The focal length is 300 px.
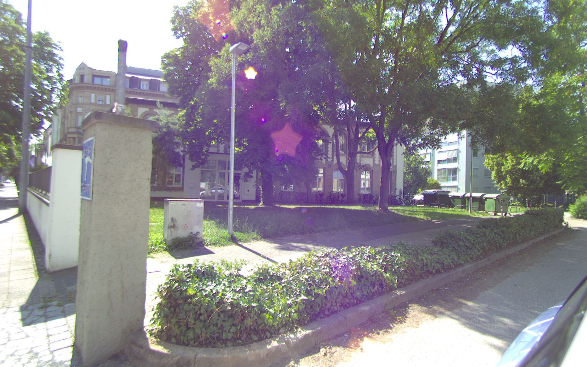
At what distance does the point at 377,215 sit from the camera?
46.2ft

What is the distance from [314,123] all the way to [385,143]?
4.14 metres

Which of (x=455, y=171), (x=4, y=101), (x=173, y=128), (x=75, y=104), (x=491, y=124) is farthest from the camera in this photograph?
(x=455, y=171)

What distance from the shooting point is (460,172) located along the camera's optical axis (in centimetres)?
5141

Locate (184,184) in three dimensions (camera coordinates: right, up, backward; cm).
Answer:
(-807, -36, -2337)

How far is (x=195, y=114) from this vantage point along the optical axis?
20.2 metres

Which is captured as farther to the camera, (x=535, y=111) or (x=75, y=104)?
(x=75, y=104)

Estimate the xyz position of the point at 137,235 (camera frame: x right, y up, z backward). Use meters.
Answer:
(-3.45, -1.21, -6.89)

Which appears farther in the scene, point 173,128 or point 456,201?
point 456,201

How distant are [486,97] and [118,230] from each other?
10.7 meters

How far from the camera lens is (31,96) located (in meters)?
22.7

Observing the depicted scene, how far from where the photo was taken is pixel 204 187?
2564cm

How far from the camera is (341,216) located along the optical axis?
1299 centimetres

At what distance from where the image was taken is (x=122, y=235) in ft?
22.4

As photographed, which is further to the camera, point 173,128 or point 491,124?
point 173,128

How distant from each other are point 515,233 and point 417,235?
2427mm

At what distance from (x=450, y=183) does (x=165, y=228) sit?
56077mm

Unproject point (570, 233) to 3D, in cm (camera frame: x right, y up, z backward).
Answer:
(1102, -202, -1190)

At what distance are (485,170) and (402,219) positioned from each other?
47710 millimetres

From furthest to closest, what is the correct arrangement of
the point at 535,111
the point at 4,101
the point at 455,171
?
the point at 455,171
the point at 4,101
the point at 535,111

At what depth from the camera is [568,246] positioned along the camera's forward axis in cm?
893

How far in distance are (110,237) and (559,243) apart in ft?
41.2

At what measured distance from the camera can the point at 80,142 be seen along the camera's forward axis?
47.1 metres
